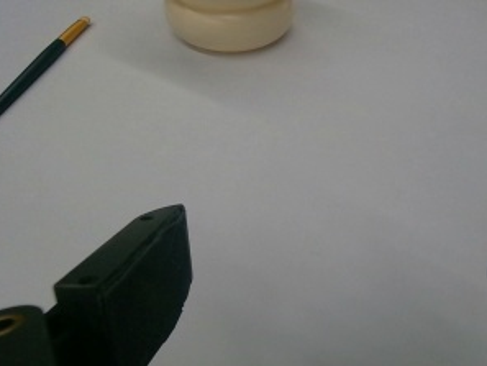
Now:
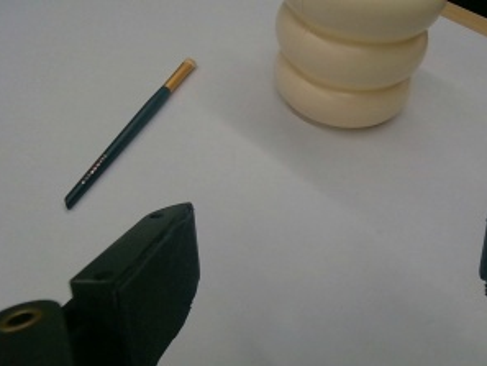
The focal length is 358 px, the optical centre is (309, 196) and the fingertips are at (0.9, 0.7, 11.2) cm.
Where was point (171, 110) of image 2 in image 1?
[69, 59]
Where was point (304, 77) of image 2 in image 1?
[187, 7]
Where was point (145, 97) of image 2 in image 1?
[41, 52]
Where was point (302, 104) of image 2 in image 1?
[192, 34]
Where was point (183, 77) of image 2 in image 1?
[79, 31]
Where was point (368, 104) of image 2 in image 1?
[255, 23]
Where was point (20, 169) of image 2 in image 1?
out of view
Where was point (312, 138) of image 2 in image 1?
[210, 65]
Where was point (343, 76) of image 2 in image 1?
out of view
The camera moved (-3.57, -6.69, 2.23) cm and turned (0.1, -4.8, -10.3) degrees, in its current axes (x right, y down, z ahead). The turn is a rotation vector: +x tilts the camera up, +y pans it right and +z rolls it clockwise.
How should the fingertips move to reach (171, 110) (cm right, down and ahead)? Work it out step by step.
Same point in image 1: (69, 59)
Lens distortion: small
With the camera's turn undone = (69, 59) rotated by (-0.1, 4.8, 10.3) degrees = (137, 30)
Disparity in y = 30 - 110 = -80 px
Pixels from centre = 30 - 196 = -166 px
Depth = (focal length × move down - pixels from centre × move ahead) / disparity = (358 × (-6.69) - (-166) × 2.23) / (-80) = (-2395.02 - (-370.18)) / (-80) = -2024.84 / (-80) = 25.3 cm
Right of the camera = (x - centre x) × depth / focal length = (171 - 309) × 25.3 / 358 = -9.8 cm
Down from the camera = (y - centre y) × depth / focal length = (110 - 196) × 25.3 / 358 = -6.1 cm
From the fingertips = (right, down, depth) - fingertips = (-9.8, -6.1, 25.3) - (0.9, 0.7, 11.2) = (-10.7, -6.8, 14.1) cm
Is that point where the fingertips would close? no
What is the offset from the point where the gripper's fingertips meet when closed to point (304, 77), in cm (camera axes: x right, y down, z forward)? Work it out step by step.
Same point in image 1: (187, 7)
Lens distortion: small
With the camera's turn undone = (187, 7) rotated by (-0.1, 4.8, 10.3) degrees = (254, -4)
Disparity in y = -4 - 77 = -81 px
Pixels from centre = -4 - 196 = -200 px
Depth = (focal length × move down - pixels from centre × move ahead) / disparity = (358 × (-6.69) - (-200) × 2.23) / (-81) = (-2395.02 - (-446)) / (-81) = -1949.02 / (-81) = 24.1 cm
Right of the camera = (x - centre x) × depth / focal length = (304 - 309) × 24.1 / 358 = -0.3 cm
Down from the camera = (y - centre y) × depth / focal length = (77 - 196) × 24.1 / 358 = -8.0 cm
From the fingertips = (right, down, depth) - fingertips = (-0.3, -8.0, 24.1) - (0.9, 0.7, 11.2) = (-1.2, -8.7, 12.9) cm
Is that point where the fingertips would close? no
